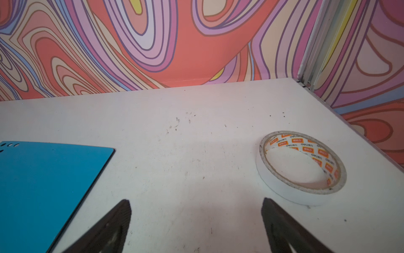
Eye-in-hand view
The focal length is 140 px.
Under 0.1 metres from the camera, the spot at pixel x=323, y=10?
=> Nope.
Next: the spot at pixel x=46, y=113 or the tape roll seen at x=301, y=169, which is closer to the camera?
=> The tape roll seen at x=301, y=169.
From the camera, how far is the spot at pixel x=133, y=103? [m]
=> 0.376 metres.
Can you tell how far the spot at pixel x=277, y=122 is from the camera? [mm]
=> 264 millimetres.
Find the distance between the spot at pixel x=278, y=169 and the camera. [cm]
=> 19.1 centimetres.
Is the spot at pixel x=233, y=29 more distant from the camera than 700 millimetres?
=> Nope.
